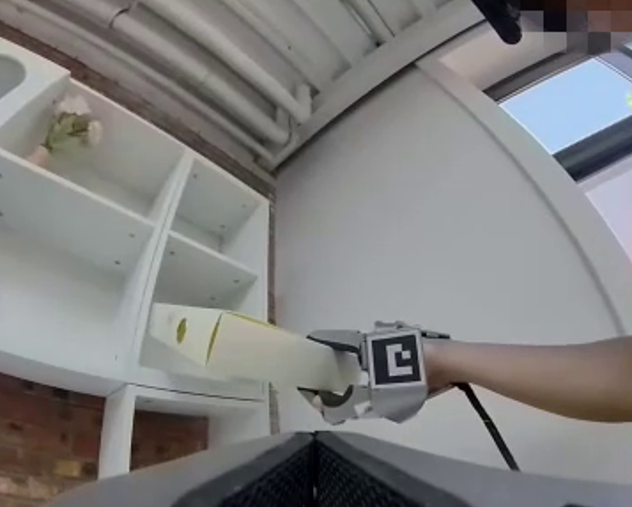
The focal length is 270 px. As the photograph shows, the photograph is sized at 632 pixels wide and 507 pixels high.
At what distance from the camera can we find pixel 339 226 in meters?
1.150

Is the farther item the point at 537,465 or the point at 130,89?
the point at 130,89

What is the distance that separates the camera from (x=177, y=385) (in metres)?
0.408

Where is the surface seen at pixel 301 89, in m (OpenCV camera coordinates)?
(-0.084, -0.997, 1.529)

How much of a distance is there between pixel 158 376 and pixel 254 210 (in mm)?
658

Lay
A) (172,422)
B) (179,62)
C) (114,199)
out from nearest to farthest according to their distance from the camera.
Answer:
(172,422)
(114,199)
(179,62)

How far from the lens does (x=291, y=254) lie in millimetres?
1287

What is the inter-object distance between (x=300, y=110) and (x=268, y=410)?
1.322m

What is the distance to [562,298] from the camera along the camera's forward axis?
508 mm

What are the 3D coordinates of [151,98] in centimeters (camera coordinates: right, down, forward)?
(-82.9, -81.7, 117.8)

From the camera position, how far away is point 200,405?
0.441m

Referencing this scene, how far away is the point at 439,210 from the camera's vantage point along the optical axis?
85.8 cm

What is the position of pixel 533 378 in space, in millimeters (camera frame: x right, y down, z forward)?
(209, 112, 195)

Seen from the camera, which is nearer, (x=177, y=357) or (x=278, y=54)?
(x=177, y=357)

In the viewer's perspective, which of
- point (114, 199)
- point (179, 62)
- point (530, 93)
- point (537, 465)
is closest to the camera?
point (537, 465)

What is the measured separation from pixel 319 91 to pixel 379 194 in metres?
0.989

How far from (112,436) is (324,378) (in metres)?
0.417

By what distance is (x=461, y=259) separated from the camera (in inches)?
28.93

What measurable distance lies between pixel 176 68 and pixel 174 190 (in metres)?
0.858

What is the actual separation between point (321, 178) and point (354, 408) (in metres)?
1.307

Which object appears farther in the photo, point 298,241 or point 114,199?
point 298,241

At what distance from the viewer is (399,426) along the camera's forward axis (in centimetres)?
62.0

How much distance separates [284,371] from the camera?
0.274 m
